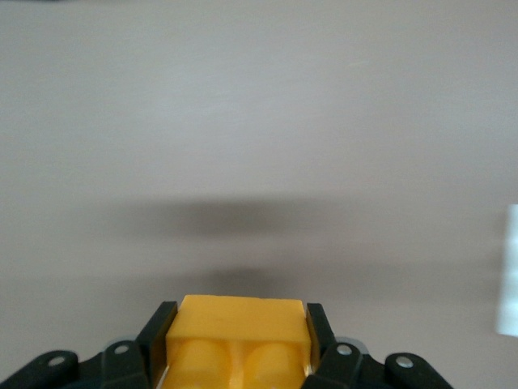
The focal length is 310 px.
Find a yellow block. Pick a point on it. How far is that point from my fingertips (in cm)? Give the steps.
Where the fingertips would meet: at (241, 316), depth ≈ 16.4 cm
Yellow block: at (227, 342), depth ≈ 13.2 cm
Forward = object depth - fingertip depth = 13.2 - 16.4 = -3.2 cm
Right of the fingertips ≈ -0.4 cm
Down from the fingertips ≈ -0.1 cm
Straight-line distance = √(forward² + right² + down²) = √((-3.2)² + (-0.4)² + (-0.1)²) = 3.2 cm
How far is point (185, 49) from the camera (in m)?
0.243
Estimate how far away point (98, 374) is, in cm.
10.4
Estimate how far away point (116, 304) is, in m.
0.264
